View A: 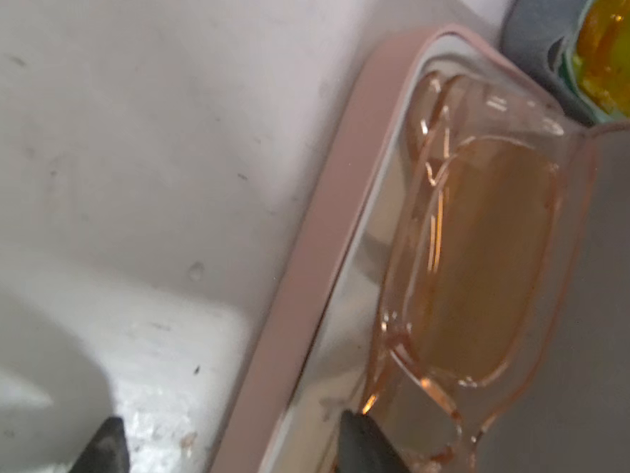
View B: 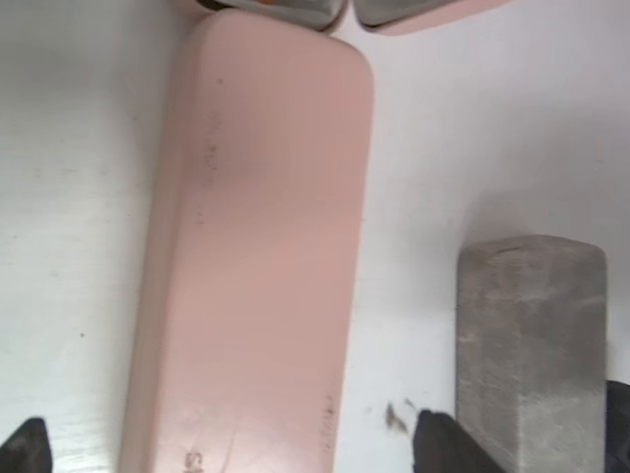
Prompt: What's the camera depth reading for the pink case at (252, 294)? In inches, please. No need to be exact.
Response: ~6 inches.

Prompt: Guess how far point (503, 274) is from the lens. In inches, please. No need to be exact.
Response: ~9 inches.

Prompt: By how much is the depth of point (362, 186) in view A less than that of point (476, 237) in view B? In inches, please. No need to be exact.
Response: 6 inches.

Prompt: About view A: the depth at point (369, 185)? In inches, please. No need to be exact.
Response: ~4 inches.

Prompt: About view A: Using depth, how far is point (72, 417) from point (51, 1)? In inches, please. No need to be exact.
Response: ~3 inches.

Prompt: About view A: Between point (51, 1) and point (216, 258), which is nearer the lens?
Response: Point (51, 1).

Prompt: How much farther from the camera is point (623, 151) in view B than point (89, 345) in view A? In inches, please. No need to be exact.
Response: 9 inches.

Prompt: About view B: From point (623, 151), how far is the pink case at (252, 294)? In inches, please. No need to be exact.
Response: ~11 inches.

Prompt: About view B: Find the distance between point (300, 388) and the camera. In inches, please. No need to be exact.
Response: ~7 inches.

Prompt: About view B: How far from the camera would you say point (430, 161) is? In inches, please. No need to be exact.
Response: ~9 inches.

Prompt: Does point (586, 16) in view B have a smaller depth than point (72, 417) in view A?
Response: No.

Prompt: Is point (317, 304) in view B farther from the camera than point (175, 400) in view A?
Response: Yes.

